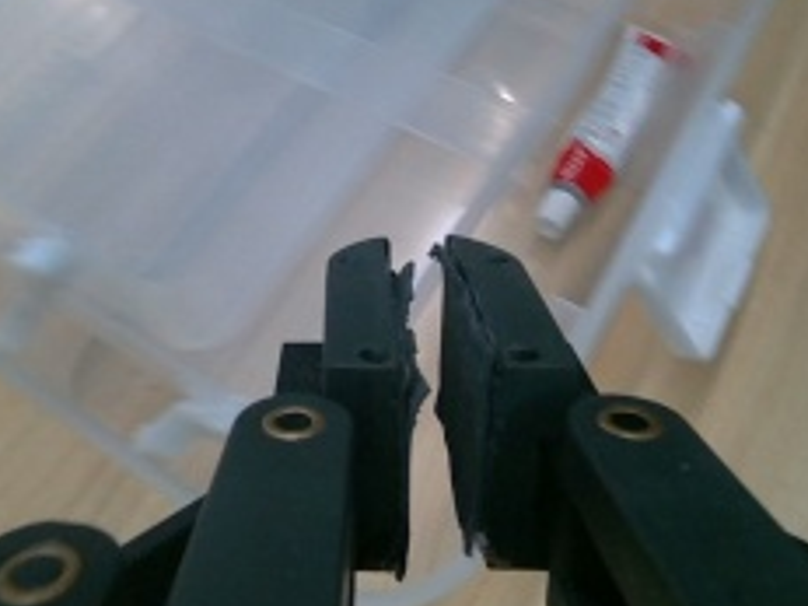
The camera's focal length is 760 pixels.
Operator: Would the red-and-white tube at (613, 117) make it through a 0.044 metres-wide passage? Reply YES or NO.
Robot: YES
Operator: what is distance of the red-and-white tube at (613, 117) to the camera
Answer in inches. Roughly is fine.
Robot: 13
